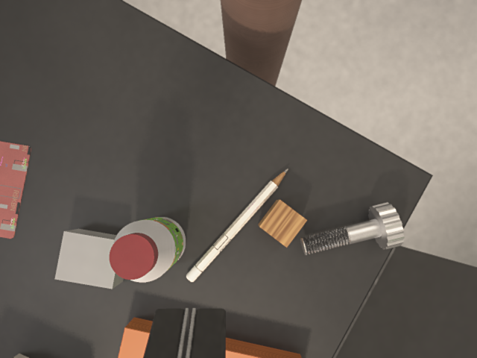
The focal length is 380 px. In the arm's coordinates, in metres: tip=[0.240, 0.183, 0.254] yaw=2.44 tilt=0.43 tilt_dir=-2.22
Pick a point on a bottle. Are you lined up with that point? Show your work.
Bottle: pixel (147, 249)
Going straight down, the gripper lands at: (225, 242)
Gap right in the image ≈ -0.049 m
Gap up in the image ≈ 0.005 m
Image right, in the arm's axes = (cos(yaw), sin(yaw)) = (cos(2.44), sin(2.44)) = (-0.764, 0.645)
Image up, in the arm's axes = (-sin(yaw), cos(yaw)) = (-0.645, -0.764)
Move = gap right · image right + gap up · image up = -0.049 · (-0.764, 0.645) + 0.005 · (-0.645, -0.764) = (0.034, -0.035) m
New position = tip + move = (0.240, 0.183) + (0.034, -0.035) = (0.274, 0.148) m
Length of the move = √(0.034² + (-0.035)²) = 0.049 m
Lined up (within 0.02 m)? 0.049 ≥ 0.02, so no
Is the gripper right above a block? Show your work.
Block: pixel (282, 222)
Going straight down, the gripper lands at: (225, 242)
Gap right in the image ≈ 0.048 m
Gap up in the image ≈ 0.019 m
Image right, in the arm's axes = (cos(yaw), sin(yaw)) = (cos(2.44), sin(2.44)) = (-0.764, 0.645)
Image up, in the arm's axes = (-sin(yaw), cos(yaw)) = (-0.645, -0.764)
Move = gap right · image right + gap up · image up = 0.048 · (-0.764, 0.645) + 0.019 · (-0.645, -0.764) = (-0.049, 0.016) m
New position = tip + move = (0.240, 0.183) + (-0.049, 0.016) = (0.191, 0.199) m
Length of the move = √((-0.049)² + 0.016²) = 0.052 m
Lined up (within 0.02 m)? 0.052 ≥ 0.02, so no
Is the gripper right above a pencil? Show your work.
Pencil: pixel (235, 227)
Going straight down, the gripper lands at: (225, 242)
Gap right in the image ≈ 0.009 m
Gap up in the image ≈ 0.013 m
Image right, in the arm's axes = (cos(yaw), sin(yaw)) = (cos(2.44), sin(2.44)) = (-0.764, 0.645)
Image up, in the arm's axes = (-sin(yaw), cos(yaw)) = (-0.645, -0.764)
Move = gap right · image right + gap up · image up = 0.009 · (-0.764, 0.645) + 0.013 · (-0.645, -0.764) = (-0.015, -0.004) m
New position = tip + move = (0.240, 0.183) + (-0.015, -0.004) = (0.225, 0.179) m
Length of the move = √((-0.015)² + (-0.004)²) = 0.016 m
Lined up (within 0.02 m)? 0.016 < 0.02, so yes
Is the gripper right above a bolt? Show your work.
Bolt: pixel (376, 227)
Going straight down, the gripper lands at: (225, 242)
Gap right in the image ≈ 0.128 m
Gap up in the image ≈ 0.015 m
Image right, in the arm's axes = (cos(yaw), sin(yaw)) = (cos(2.44), sin(2.44)) = (-0.764, 0.645)
Image up, in the arm's axes = (-sin(yaw), cos(yaw)) = (-0.645, -0.764)
Move = gap right · image right + gap up · image up = 0.128 · (-0.764, 0.645) + 0.015 · (-0.645, -0.764) = (-0.107, 0.071) m
New position = tip + move = (0.240, 0.183) + (-0.107, 0.071) = (0.133, 0.254) m
Length of the move = √((-0.107)² + 0.071²) = 0.128 m
Lined up (within 0.02 m)? 0.128 ≥ 0.02, so no
